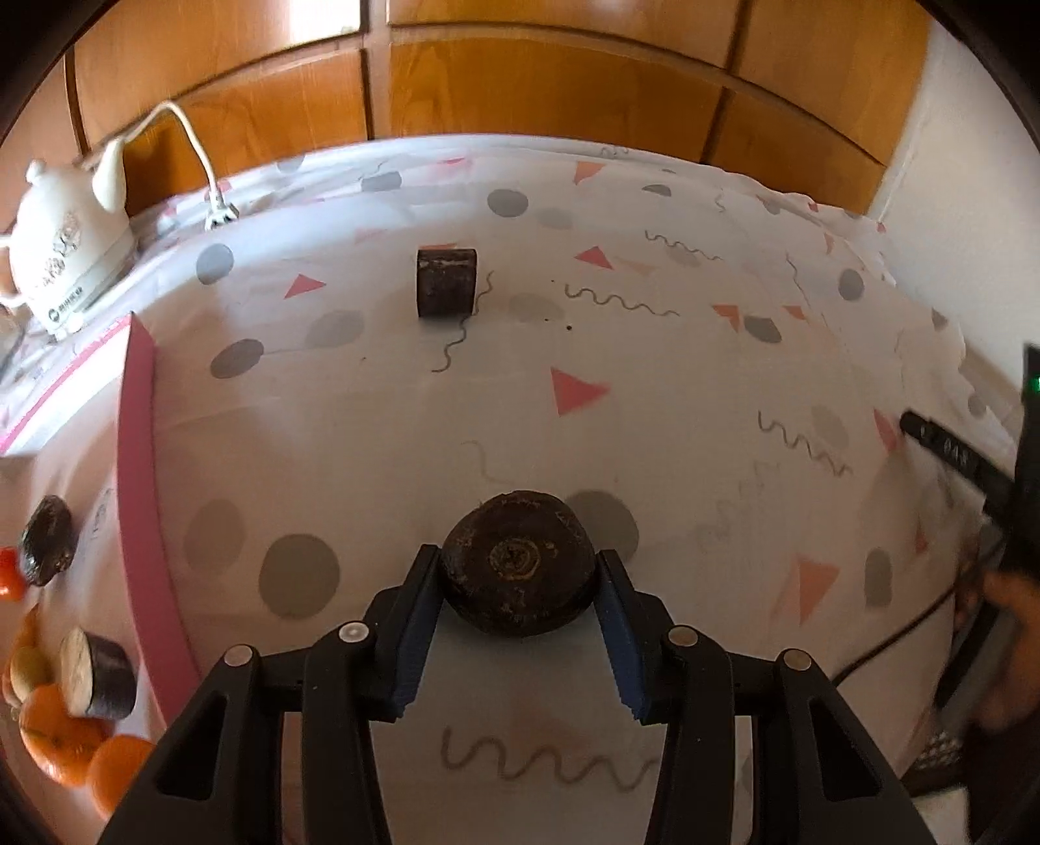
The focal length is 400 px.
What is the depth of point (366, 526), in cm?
12.6
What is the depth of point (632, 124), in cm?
31.9
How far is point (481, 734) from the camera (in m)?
0.09
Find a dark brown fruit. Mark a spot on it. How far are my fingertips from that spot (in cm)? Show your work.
Where the fingertips would meet: at (515, 556), depth ≈ 13.1 cm
Dark brown fruit: at (518, 567), depth ≈ 10.2 cm
Ahead = object depth - fingertip depth = 10.2 - 13.1 = -2.9 cm
Right of the fingertips ≈ 0.1 cm
Down from the fingertips ≈ -0.4 cm
Total distance = √(ahead² + right² + down²) = √((-2.9)² + 0.1² + (-0.4)²) = 2.9 cm
